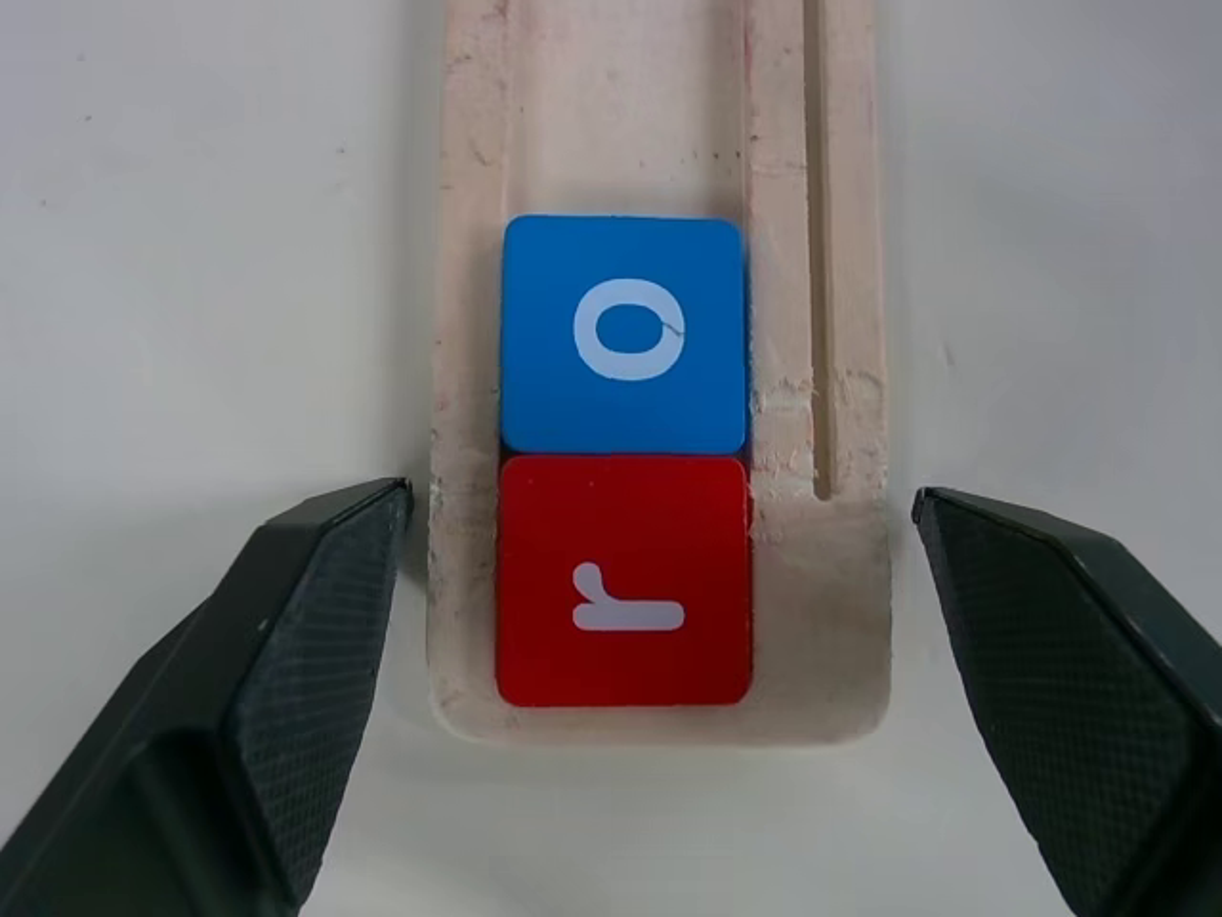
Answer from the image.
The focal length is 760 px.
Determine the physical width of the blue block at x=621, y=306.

3.1 centimeters

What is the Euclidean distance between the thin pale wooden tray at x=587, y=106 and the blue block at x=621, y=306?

3.5 centimeters

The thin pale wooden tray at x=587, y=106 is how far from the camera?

11.0 centimeters

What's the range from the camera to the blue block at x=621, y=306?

9.7 centimeters

